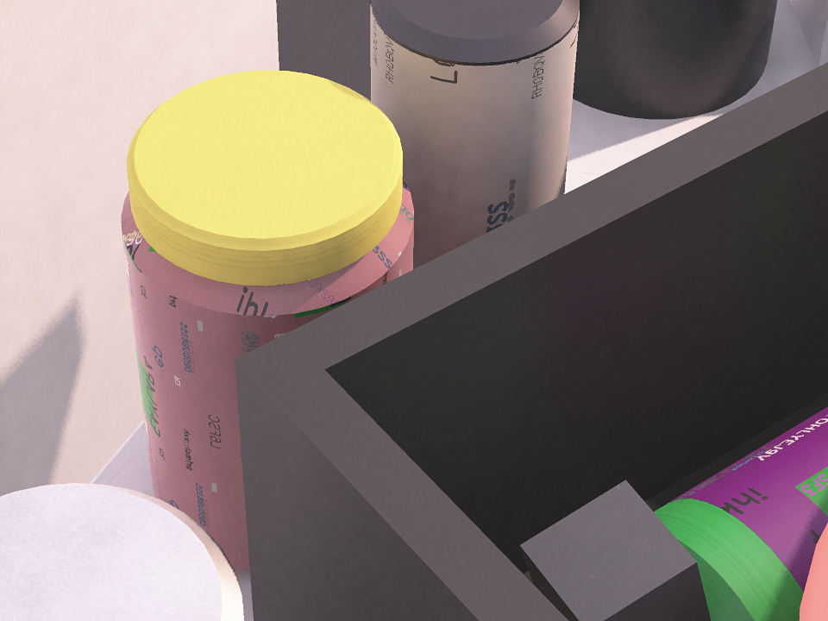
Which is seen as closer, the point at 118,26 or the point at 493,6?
the point at 493,6

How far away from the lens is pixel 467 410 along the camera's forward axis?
48.7 centimetres

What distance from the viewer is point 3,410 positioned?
1003 mm

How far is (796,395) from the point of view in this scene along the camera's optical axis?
0.59 metres

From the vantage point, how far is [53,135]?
957 mm

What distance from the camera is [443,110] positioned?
1.690 ft

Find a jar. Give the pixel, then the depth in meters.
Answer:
(247, 257), 0.470 meters

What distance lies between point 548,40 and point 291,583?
147mm

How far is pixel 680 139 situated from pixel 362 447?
12.5 cm

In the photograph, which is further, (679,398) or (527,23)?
(679,398)

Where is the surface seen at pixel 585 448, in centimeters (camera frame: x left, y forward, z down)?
(-4.4, 53.2, 3.6)

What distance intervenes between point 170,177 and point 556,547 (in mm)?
125

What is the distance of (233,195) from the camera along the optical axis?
18.87 inches

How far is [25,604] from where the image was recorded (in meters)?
0.41

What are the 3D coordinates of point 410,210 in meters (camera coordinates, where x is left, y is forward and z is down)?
(0.001, 0.505, -0.025)

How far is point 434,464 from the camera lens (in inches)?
19.37

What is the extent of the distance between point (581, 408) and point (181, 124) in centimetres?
12.2

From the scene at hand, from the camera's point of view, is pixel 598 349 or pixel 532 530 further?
pixel 532 530
